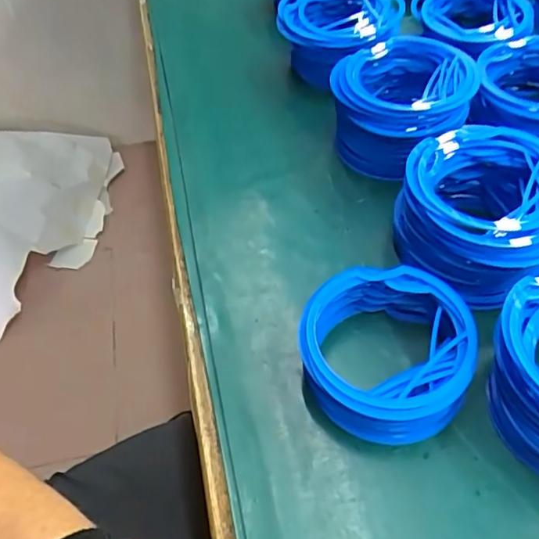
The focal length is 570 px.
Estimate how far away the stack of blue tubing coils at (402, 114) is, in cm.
46.2
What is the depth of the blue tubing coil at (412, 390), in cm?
33.9
